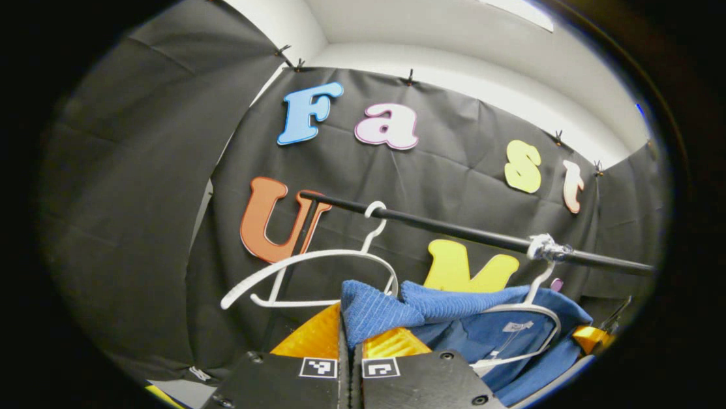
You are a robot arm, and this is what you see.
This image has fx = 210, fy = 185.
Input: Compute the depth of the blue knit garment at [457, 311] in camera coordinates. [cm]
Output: 12.2
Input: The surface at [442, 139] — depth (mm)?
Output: 627
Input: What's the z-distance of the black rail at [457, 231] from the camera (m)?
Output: 0.212
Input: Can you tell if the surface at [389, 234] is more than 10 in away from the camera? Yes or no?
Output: yes
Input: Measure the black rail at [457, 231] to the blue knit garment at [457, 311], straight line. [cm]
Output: 11.1
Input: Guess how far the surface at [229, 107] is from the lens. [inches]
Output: 21.6
